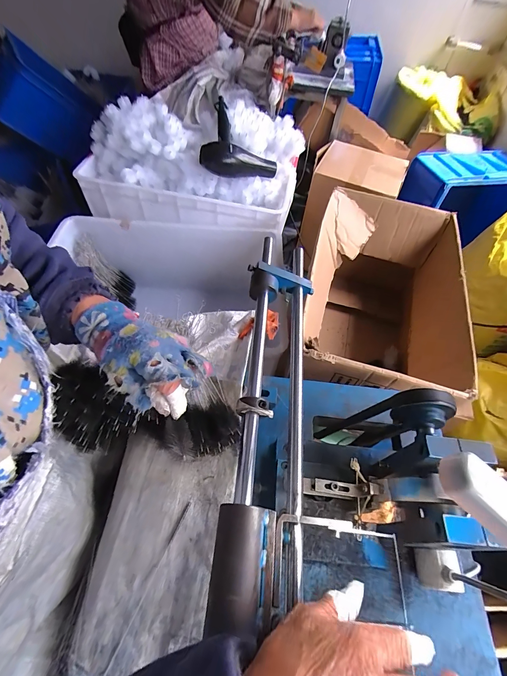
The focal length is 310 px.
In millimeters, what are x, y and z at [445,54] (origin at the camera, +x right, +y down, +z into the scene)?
(1141, -1686, 1869)

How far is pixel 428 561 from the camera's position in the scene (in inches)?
12.36

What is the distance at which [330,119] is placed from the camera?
1.294 m

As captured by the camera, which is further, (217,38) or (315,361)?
(217,38)

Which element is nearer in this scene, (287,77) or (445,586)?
(445,586)

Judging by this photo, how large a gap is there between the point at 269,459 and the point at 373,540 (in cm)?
14.5

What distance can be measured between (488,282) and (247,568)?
998 mm

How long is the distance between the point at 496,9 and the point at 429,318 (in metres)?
2.056

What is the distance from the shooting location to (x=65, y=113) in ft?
4.473

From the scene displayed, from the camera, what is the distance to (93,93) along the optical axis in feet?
6.610

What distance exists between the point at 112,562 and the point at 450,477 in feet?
1.133

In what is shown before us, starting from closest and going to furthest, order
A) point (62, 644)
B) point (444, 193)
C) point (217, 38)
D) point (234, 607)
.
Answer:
point (234, 607), point (62, 644), point (444, 193), point (217, 38)

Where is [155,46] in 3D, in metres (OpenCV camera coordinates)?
(-0.348, -1.035, 1.116)

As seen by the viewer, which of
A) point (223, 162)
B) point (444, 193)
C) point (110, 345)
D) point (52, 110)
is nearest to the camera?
point (110, 345)

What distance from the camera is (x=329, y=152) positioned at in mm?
1185

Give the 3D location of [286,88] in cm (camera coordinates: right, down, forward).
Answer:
(12.3, -92.5, 116.4)

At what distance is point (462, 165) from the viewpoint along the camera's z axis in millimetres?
1079

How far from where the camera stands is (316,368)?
1.836ft

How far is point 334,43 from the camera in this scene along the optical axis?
118.1 centimetres

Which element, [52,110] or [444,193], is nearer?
[444,193]

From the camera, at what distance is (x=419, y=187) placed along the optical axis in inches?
42.60

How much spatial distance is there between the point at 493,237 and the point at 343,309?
453 mm

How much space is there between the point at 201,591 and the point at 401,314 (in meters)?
0.836
